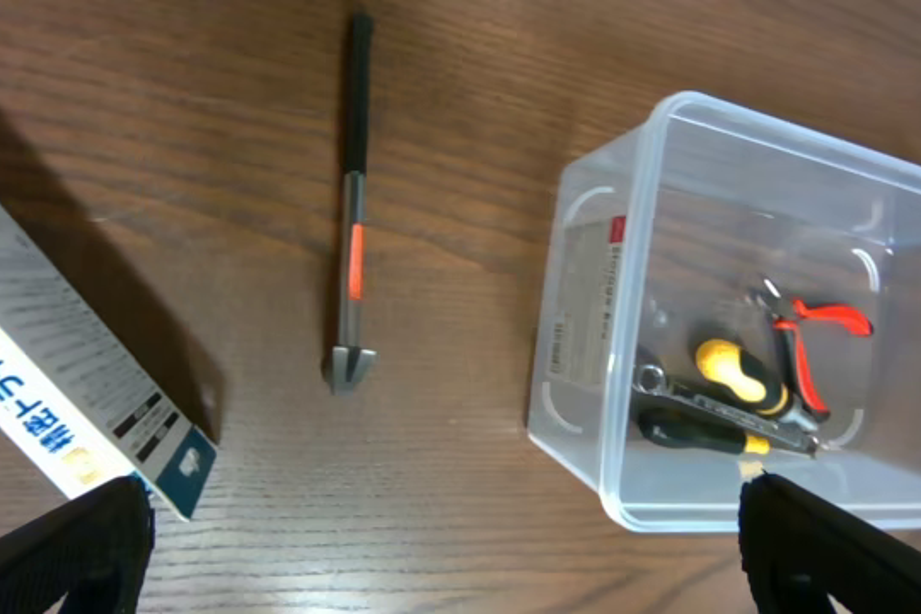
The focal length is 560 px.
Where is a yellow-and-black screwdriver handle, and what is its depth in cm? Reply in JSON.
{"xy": [729, 367], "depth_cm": 33.5}
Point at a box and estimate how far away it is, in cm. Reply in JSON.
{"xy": [12, 335], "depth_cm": 16.9}
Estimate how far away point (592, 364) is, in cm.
24.1
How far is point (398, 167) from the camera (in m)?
0.29
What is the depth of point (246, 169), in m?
0.26
